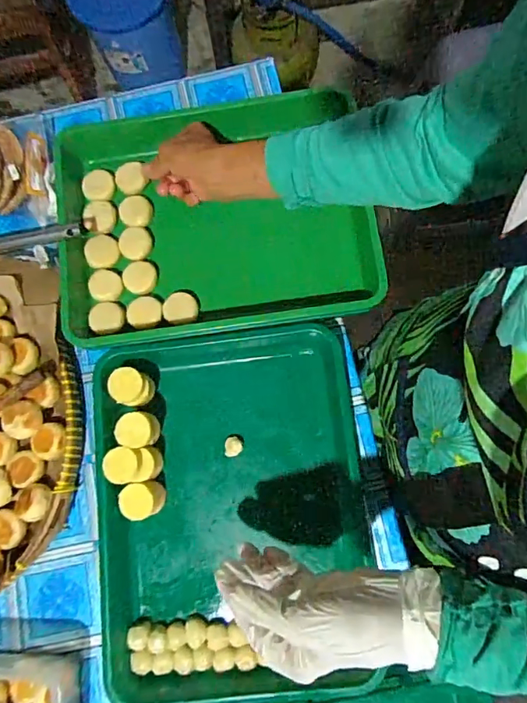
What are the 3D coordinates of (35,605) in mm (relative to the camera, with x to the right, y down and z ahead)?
(-246, 274, 505)

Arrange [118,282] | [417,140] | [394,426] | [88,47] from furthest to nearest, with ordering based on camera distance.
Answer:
[88,47] > [118,282] > [394,426] > [417,140]

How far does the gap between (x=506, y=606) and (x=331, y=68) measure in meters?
1.459

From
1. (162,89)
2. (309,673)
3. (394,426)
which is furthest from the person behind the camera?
(162,89)

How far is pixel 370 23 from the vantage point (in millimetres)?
1387

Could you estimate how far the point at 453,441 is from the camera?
0.328 meters

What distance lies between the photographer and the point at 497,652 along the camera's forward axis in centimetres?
28.9

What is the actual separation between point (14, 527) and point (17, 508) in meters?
0.019

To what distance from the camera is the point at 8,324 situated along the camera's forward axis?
1.813 ft

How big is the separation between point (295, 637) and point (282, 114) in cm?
53.5

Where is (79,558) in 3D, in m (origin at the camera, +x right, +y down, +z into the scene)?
(-0.202, 0.227, 0.513)

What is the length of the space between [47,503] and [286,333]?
313 millimetres

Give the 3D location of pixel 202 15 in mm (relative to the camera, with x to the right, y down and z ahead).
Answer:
(-183, -1001, 1394)

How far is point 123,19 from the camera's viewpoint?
1.316 meters

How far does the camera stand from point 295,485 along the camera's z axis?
0.518 metres

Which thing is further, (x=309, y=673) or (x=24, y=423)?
(x=24, y=423)

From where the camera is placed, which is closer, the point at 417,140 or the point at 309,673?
the point at 309,673

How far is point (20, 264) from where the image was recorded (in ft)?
1.750

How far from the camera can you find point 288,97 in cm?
54.3

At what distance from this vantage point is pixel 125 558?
0.505 meters

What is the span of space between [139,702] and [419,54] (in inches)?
61.81

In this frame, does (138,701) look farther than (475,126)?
Yes

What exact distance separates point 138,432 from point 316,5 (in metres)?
1.413
